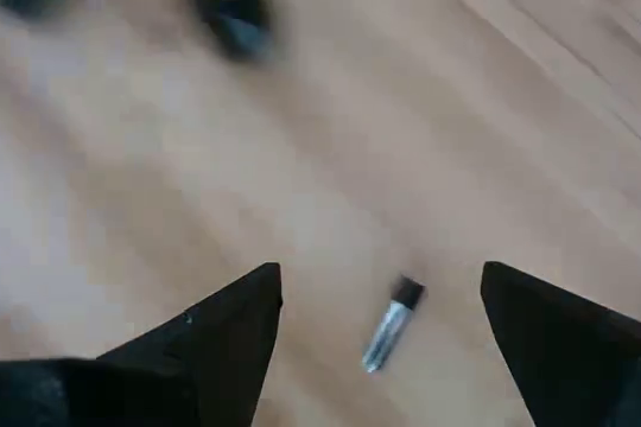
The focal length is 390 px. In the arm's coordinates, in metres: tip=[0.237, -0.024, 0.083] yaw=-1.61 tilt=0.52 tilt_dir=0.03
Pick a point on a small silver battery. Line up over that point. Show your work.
Small silver battery: at (387, 323)
Going straight down, the gripper lands at: (377, 277)
Gap right in the image ≈ 0.005 m
Gap up in the image ≈ -0.025 m
Image right, in the arm's axes = (cos(yaw), sin(yaw)) = (cos(-1.61), sin(-1.61)) = (-0.039, -0.999)
Image up, in the arm's axes = (-sin(yaw), cos(yaw)) = (0.999, -0.039)
Move = gap right × image right + gap up × image up = 0.005 × (-0.039, -0.999) + (-0.025) × (0.999, -0.039) = (-0.025, -0.004) m
Target = tip + move = (0.237, -0.024) + (-0.025, -0.004) = (0.212, -0.028) m
Distance to move = √((-0.025)² + (-0.004)²) = 0.025 m
Lined up to begin with (within 0.02 m)? 0.025 ≥ 0.02, so no
